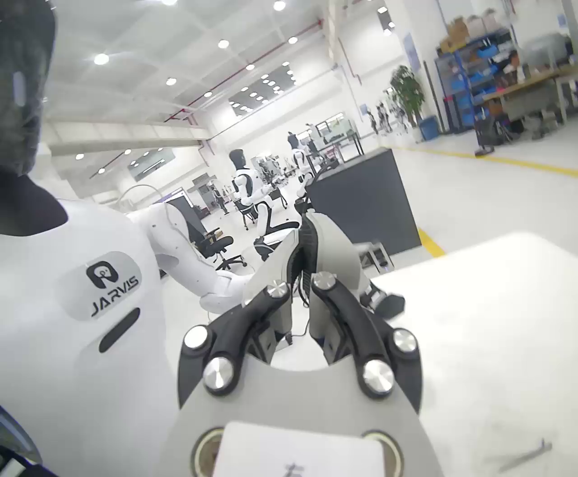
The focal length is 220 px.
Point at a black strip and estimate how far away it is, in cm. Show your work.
Position in the image: (129, 320)
Edge pixels: (98, 350), (139, 309)
Size in pixels = √((139 − 98)² + (350 − 309)²) = 58 px
Actual size ≈ 6.6 cm
Depth = focal length × actual size ÷ size in pixels = 220 × 6.6 ÷ 58 = 25.0 cm
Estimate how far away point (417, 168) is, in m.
3.956
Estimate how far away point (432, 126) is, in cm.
489.9
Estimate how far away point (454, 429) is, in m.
0.339
